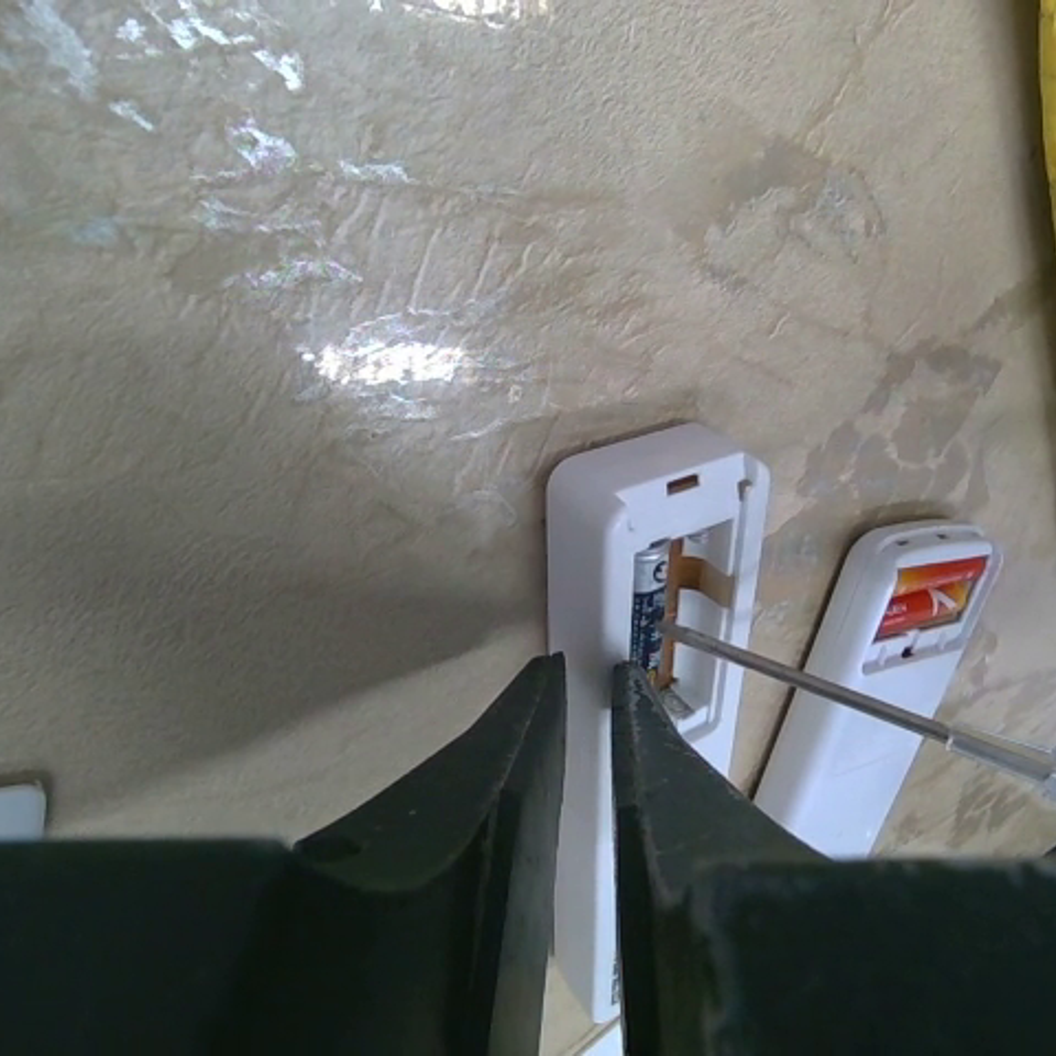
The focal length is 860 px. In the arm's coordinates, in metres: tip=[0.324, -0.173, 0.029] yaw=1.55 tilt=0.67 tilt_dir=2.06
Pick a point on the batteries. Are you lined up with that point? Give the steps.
Batteries: pixel (650, 599)
Where the gripper would land if it went straight down: (581, 670)
Gap right in the image ≈ 0.014 m
Gap up in the image ≈ 0.011 m
Image right, in the arm's axes = (cos(yaw), sin(yaw)) = (cos(1.55), sin(1.55)) = (0.021, 1.000)
Image up, in the arm's axes = (-sin(yaw), cos(yaw)) = (-1.000, 0.021)
Move = gap right * image right + gap up * image up = 0.014 * (0.021, 1.000) + 0.011 * (-1.000, 0.021) = (-0.011, 0.014) m
New position = tip + move = (0.324, -0.173) + (-0.011, 0.014) = (0.313, -0.159) m
Length of the move = sqrt((-0.011)^2 + 0.014^2) = 0.018 m
Lined up (within 0.02 m)? 0.018 < 0.02, so yes
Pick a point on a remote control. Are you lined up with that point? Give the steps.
Remote control: pixel (658, 489)
Where the gripper would land if it went straight down: (581, 670)
Gap right in the image ≈ 0.014 m
Gap up in the image ≈ 0.032 m
Image right, in the arm's axes = (cos(yaw), sin(yaw)) = (cos(1.55), sin(1.55)) = (0.021, 1.000)
Image up, in the arm's axes = (-sin(yaw), cos(yaw)) = (-1.000, 0.021)
Move = gap right * image right + gap up * image up = 0.014 * (0.021, 1.000) + 0.032 * (-1.000, 0.021) = (-0.032, 0.015) m
New position = tip + move = (0.324, -0.173) + (-0.032, 0.015) = (0.292, -0.158) m
Length of the move = sqrt((-0.032)^2 + 0.015^2) = 0.035 m
Lined up (within 0.02 m)? 0.035 >= 0.02, so no
